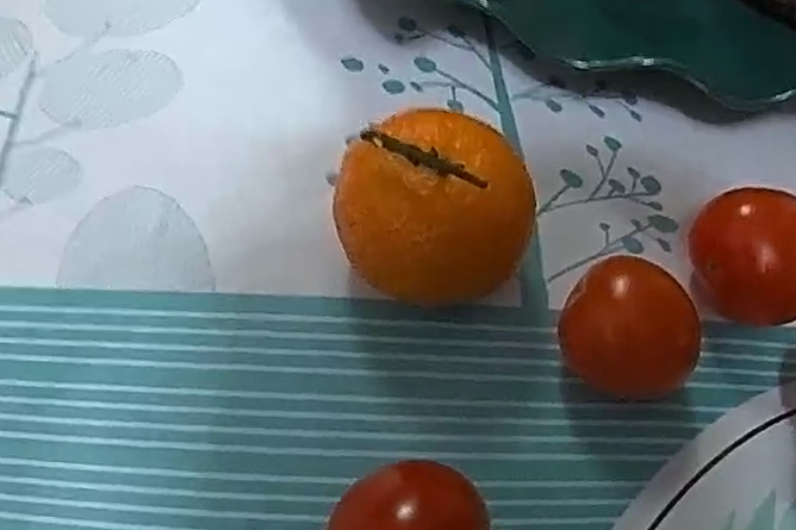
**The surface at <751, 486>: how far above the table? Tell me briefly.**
Its height is 0 mm.

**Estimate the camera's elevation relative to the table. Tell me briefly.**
The camera is at 138 mm.

